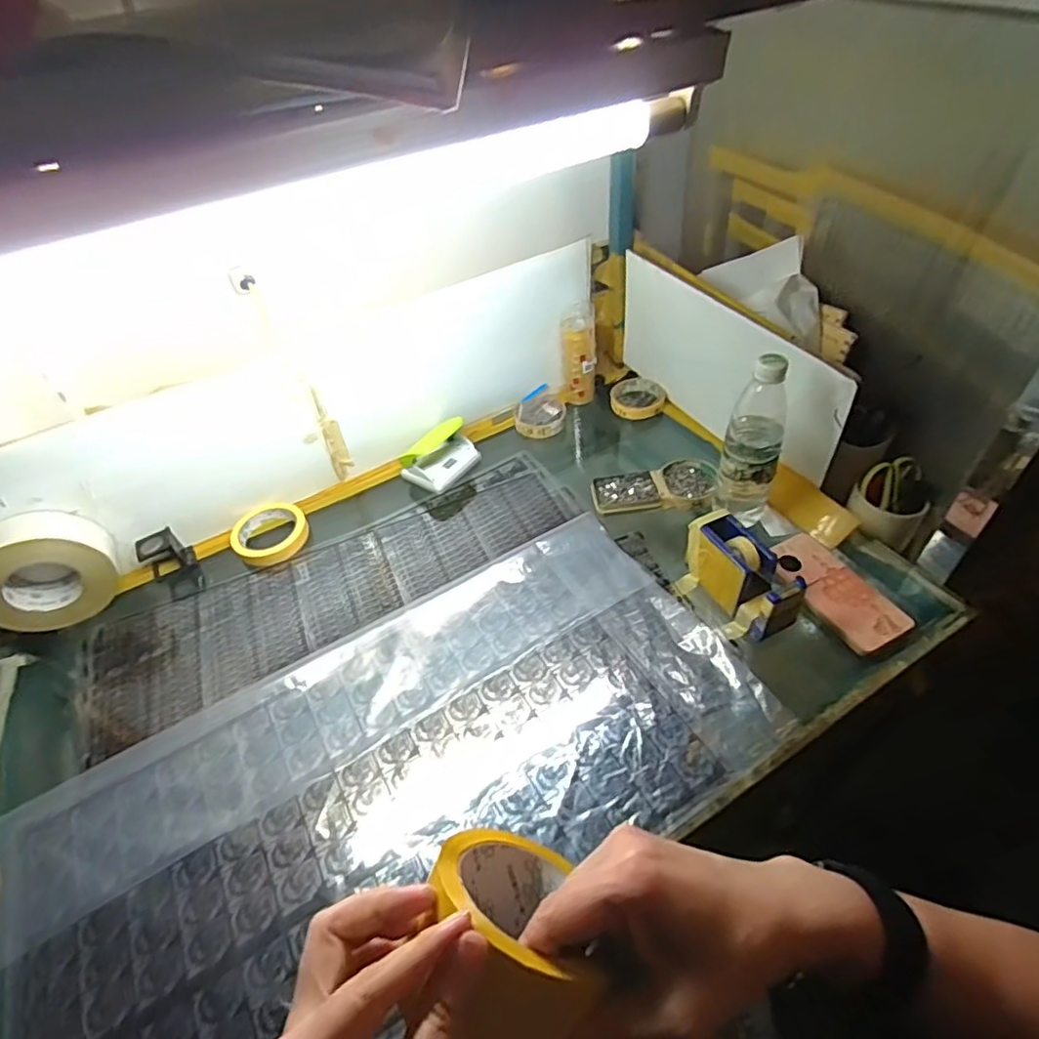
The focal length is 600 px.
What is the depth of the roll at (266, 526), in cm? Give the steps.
Edges: (229, 535), (309, 535)
Real size across the line of sight ≈ 11.1 cm
Size in pixels = 309 - 229 = 80 px
Distance = focal length × real size / size in pixels = 600 × 11.1 / 80 = 83.2 cm
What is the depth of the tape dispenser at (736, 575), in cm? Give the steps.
Edges: (687, 530), (803, 607)
Real size across the line of sight ≈ 15.4 cm
Size in pixels = √((803 - 687)² + (607 - 530)²) = 139 px
Distance = focal length × real size / size in pixels = 600 × 15.4 / 139 = 66.5 cm
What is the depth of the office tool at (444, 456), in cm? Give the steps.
Edges: (400, 474), (463, 420)
Real size across the line of sight ≈ 12.3 cm
Size in pixels = √((463 - 400)² + (474 - 420)²) = 83 px
Distance = focal length × real size / size in pixels = 600 × 12.3 / 83 = 88.9 cm
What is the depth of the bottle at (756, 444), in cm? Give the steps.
Edges: (769, 353), (737, 515)
Real size across the line of sight ≈ 19.8 cm
Size in pixels = √((769 - 737)² + (515 - 353)²) = 165 px
Distance = focal length × real size / size in pixels = 600 × 19.8 / 165 = 72.0 cm
